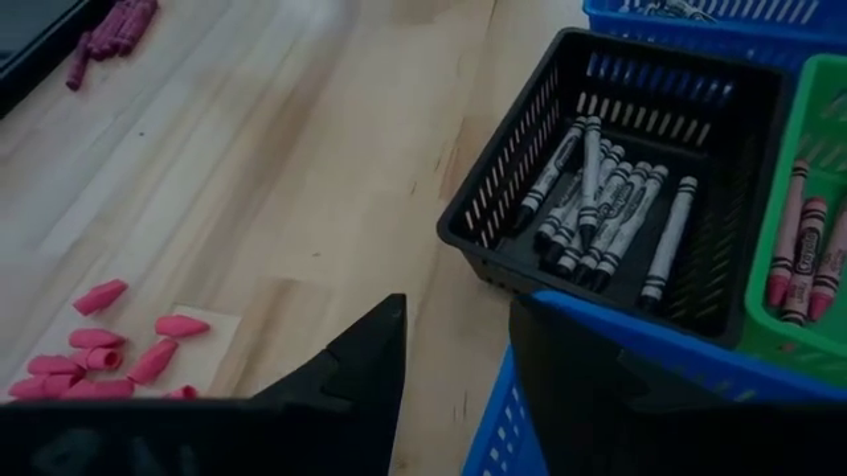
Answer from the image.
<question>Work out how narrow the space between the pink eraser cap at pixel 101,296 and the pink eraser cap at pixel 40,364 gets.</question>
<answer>0.9 inches.</answer>
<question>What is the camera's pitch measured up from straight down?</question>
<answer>33°.</answer>
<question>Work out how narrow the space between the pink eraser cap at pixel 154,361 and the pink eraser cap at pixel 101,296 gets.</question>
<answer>1.9 inches.</answer>
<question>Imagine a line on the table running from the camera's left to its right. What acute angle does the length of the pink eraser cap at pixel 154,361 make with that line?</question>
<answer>64°.</answer>
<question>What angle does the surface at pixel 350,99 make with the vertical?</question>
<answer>90°.</answer>
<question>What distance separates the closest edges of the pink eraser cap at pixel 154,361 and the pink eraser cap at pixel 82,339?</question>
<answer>0.8 inches.</answer>
